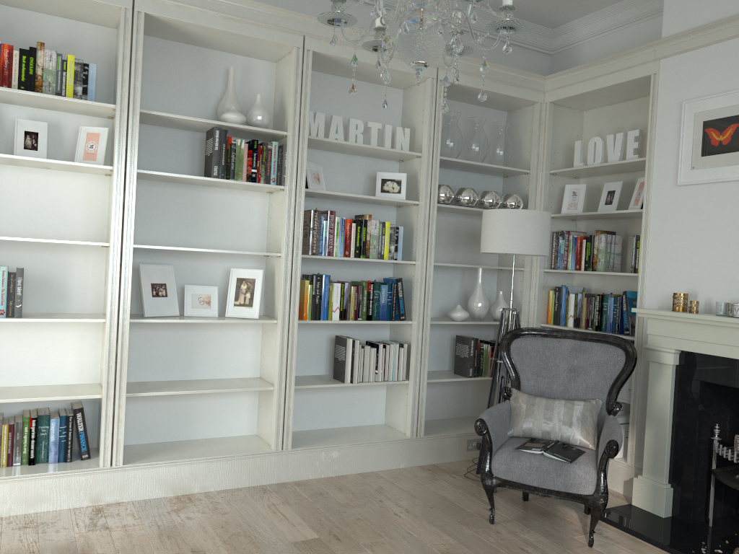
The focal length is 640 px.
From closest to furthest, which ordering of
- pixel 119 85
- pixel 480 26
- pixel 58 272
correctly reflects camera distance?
1. pixel 119 85
2. pixel 58 272
3. pixel 480 26

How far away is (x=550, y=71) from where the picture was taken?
209 inches

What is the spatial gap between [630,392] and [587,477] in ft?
3.60

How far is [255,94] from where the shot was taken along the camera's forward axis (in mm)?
4103

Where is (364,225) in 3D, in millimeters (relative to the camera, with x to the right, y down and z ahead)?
(-35, -337, 4177)

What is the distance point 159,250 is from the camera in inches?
152

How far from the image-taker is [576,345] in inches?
150

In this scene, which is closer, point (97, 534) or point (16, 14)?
point (97, 534)

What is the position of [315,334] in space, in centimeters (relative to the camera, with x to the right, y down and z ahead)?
(-37, 39, 438)

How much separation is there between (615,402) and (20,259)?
132 inches

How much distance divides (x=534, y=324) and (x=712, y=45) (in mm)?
2150

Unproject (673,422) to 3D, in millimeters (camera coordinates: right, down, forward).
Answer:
(1718, 821, 3615)

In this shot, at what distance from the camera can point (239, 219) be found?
4089 millimetres

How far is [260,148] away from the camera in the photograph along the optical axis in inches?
150

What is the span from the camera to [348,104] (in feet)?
14.5

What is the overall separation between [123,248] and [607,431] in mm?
2712

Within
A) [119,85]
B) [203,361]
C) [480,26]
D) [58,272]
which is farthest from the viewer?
[480,26]

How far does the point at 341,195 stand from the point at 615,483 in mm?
2532

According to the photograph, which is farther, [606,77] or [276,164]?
[606,77]

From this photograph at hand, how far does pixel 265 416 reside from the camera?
13.4 feet

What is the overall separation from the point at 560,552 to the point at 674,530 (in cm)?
75

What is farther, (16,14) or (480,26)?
(480,26)

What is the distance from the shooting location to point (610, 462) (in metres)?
4.11
